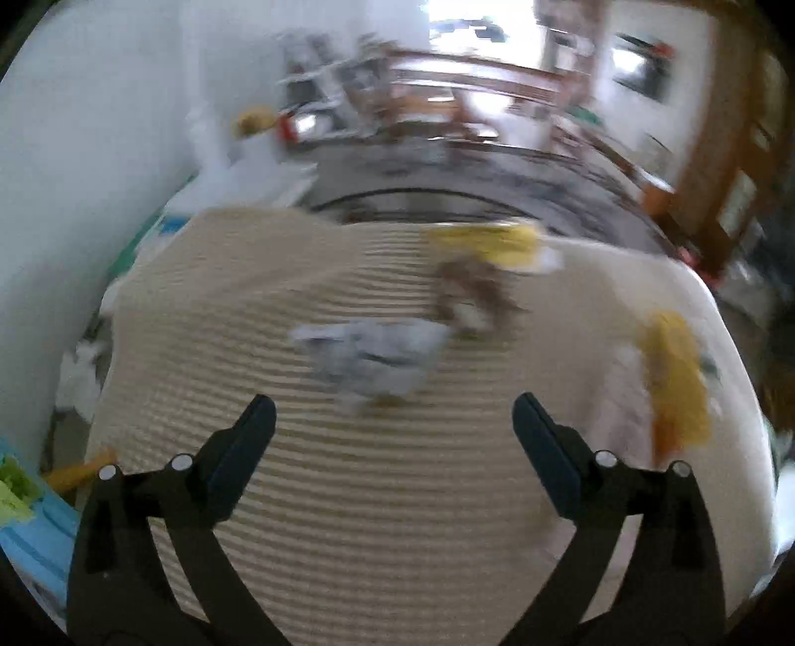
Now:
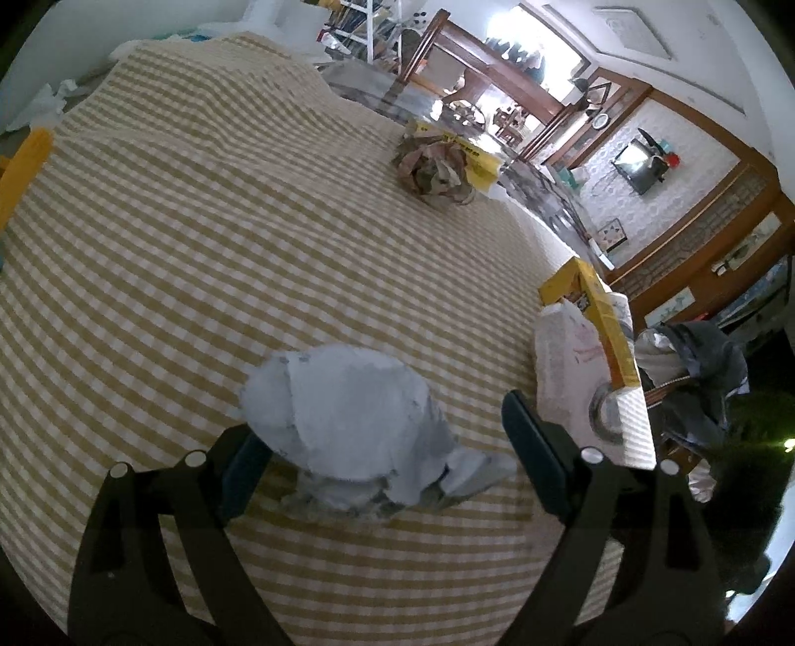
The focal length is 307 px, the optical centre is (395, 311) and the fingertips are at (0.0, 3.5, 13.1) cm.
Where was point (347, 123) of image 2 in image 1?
[369, 277]
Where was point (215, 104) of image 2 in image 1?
[229, 344]
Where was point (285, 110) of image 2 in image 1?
[299, 307]
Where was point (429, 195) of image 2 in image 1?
[482, 334]
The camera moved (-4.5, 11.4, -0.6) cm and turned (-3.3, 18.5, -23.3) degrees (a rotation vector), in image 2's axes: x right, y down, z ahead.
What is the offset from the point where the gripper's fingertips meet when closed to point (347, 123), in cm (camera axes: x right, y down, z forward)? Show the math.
Match in image 1: (369, 277)
Lens distortion: too large to triangulate
Estimated depth ~ 26.5 cm
Right of the camera ~ -4.9 cm
Down from the camera ~ -18.9 cm
From the fingertips = (right, down, depth) - fingertips = (-4.9, -18.9, 26.5) - (0.0, 3.5, 13.1) = (-4.9, -22.4, 13.4) cm
Between the fingers? no
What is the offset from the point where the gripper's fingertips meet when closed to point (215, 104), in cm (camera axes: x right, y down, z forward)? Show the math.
Match in image 1: (229, 344)
Lens distortion: too large to triangulate
Estimated depth ~ 17.3 cm
Right of the camera ~ -14.6 cm
Down from the camera ~ -16.8 cm
From the fingertips = (right, down, depth) - fingertips = (-14.6, -16.8, 17.3) - (0.0, 3.5, 13.1) = (-14.6, -20.3, 4.2) cm
Between the fingers? no
